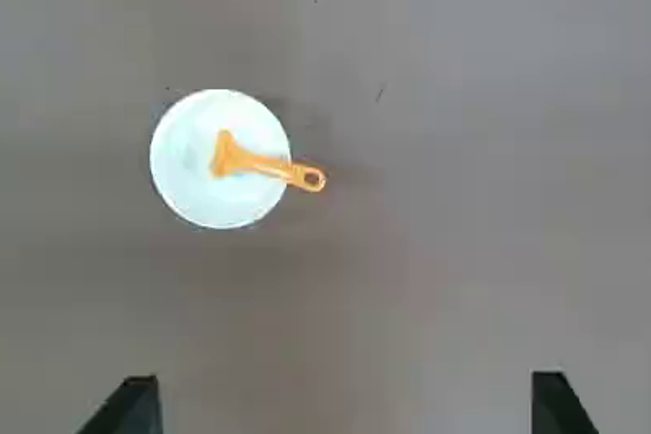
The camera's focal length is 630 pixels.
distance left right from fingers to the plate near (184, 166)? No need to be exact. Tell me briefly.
Should be 173 millimeters to the left.
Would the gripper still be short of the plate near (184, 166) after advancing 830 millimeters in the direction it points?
No.
